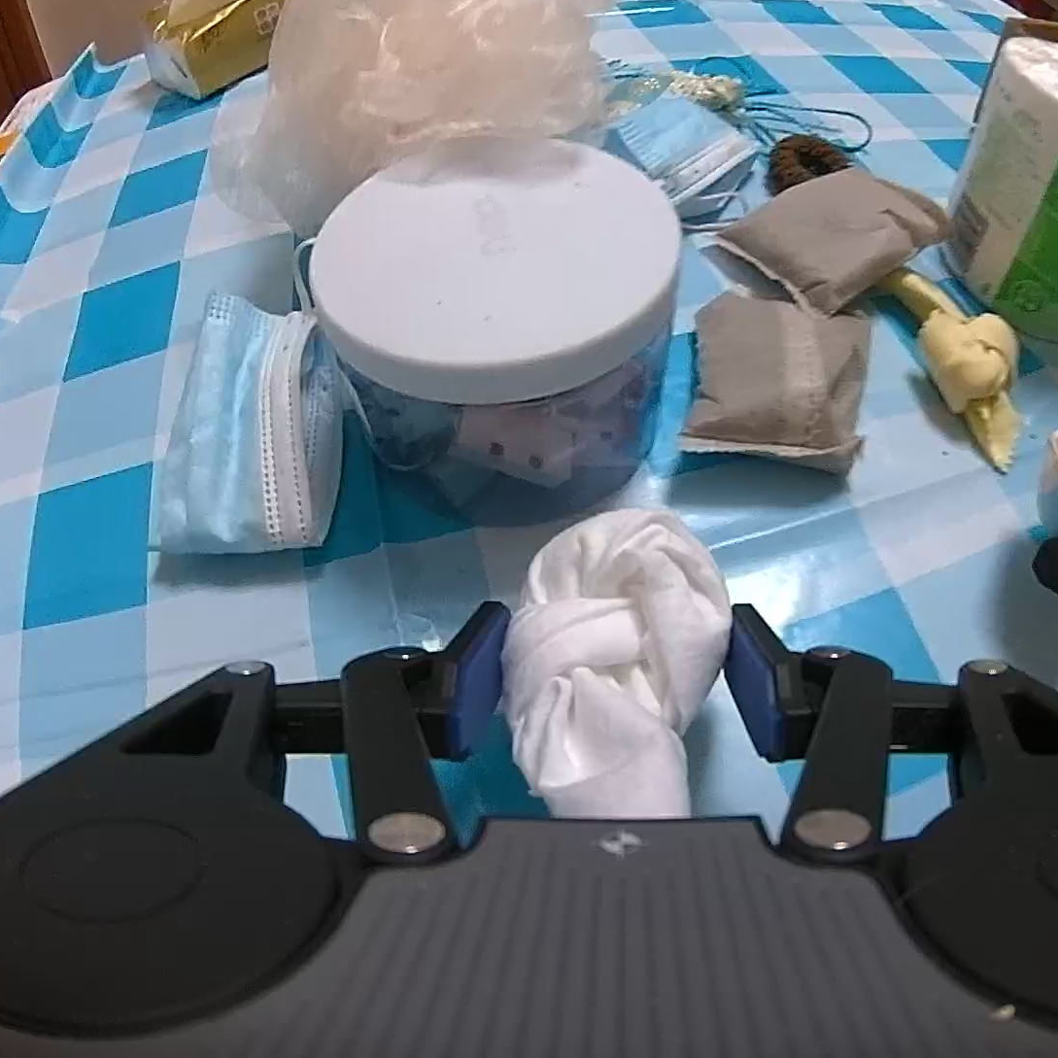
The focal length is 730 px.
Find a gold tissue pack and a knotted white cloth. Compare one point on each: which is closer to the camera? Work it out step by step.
Gold tissue pack: pixel (209, 34), depth ≈ 35.5 cm
Knotted white cloth: pixel (619, 630), depth ≈ 13.5 cm
Comparison: 13.5 < 35.5
Closer to the camera: knotted white cloth
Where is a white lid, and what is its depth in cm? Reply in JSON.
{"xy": [490, 270], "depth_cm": 17.4}
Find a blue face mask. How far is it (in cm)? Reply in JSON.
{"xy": [252, 463], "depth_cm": 19.3}
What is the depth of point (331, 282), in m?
0.170
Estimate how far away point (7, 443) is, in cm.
21.9
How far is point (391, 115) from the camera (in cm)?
19.7
